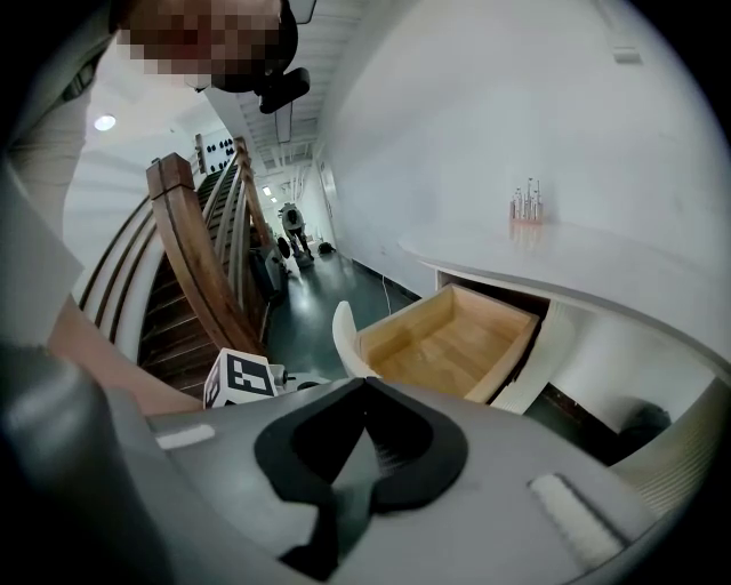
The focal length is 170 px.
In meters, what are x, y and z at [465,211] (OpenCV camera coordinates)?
(0.502, -0.389, 0.745)

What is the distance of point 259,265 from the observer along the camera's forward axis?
1.743 m

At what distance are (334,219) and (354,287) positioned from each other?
73.62 inches

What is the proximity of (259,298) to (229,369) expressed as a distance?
1.783 metres

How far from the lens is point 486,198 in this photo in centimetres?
61.3

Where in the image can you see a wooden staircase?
[189,250]

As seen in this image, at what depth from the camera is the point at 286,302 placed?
2.096 meters

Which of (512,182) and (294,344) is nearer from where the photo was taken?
(512,182)

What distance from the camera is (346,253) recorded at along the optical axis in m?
3.181

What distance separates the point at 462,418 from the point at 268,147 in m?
4.049

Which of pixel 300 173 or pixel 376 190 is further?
pixel 300 173

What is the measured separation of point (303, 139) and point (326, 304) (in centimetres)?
295.6

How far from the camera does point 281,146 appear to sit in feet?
8.376

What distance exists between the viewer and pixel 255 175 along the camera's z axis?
10.625 ft

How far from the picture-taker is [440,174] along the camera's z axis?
0.784 metres

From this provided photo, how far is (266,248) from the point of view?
1934 millimetres

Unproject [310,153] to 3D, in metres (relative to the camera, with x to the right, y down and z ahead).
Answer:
(-1.211, -3.031, 3.153)

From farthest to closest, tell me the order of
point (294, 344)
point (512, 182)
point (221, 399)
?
point (294, 344)
point (512, 182)
point (221, 399)
